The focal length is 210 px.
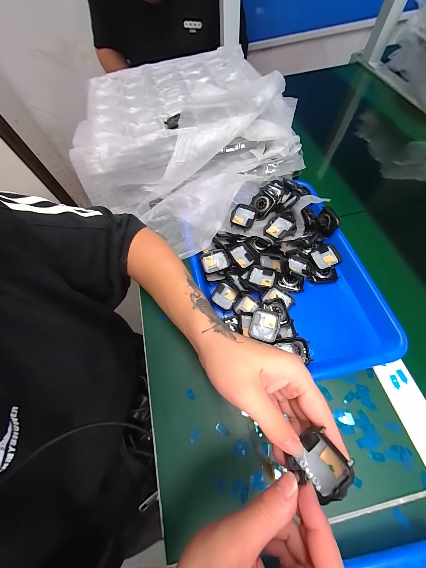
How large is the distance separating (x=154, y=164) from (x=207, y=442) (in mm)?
414

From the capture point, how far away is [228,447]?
0.865 feet

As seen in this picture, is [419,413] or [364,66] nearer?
[419,413]

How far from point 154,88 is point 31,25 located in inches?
37.96

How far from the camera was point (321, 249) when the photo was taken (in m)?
0.337

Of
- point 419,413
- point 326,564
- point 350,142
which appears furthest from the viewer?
point 350,142

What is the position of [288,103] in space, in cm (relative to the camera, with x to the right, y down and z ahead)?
(14.0, -33.4, 39.2)

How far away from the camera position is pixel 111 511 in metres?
0.292

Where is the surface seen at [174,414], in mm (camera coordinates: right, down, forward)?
(-52, 175, 284)

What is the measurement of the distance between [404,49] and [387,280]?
0.625 m

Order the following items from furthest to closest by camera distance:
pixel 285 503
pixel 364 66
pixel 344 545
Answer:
1. pixel 364 66
2. pixel 344 545
3. pixel 285 503

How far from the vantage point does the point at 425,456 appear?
24.0 centimetres

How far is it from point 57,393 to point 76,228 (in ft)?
0.654

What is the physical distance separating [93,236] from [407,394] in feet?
1.443

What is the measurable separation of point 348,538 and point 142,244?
1.313 feet

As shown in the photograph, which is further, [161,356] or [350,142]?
[350,142]

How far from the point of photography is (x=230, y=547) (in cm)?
13.5

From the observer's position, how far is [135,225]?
0.307m

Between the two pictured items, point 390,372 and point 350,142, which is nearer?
point 390,372

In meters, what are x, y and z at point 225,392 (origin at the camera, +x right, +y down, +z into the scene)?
(0.010, 0.088, 0.172)

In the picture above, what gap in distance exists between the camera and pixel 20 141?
926mm

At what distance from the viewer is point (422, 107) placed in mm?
506

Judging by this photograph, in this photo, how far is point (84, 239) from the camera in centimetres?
25.6
